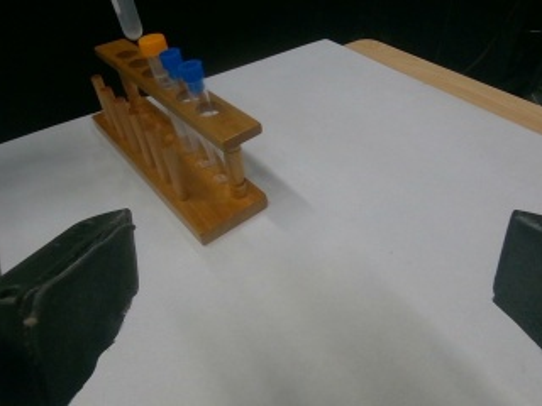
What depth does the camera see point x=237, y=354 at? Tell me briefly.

Point x=237, y=354 appears at a camera distance of 23.3 centimeters.

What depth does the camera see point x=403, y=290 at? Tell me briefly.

Point x=403, y=290 appears at a camera distance of 25.9 centimeters.

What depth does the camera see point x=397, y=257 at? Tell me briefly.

Point x=397, y=257 appears at a camera distance of 28.0 centimeters.

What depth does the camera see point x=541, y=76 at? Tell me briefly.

Point x=541, y=76 appears at a camera distance of 142.7 centimeters.

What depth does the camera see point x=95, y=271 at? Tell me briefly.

Point x=95, y=271 appears at a camera distance of 7.1 centimeters.

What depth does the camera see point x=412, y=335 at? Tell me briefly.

Point x=412, y=335 appears at a camera distance of 23.5 centimeters.

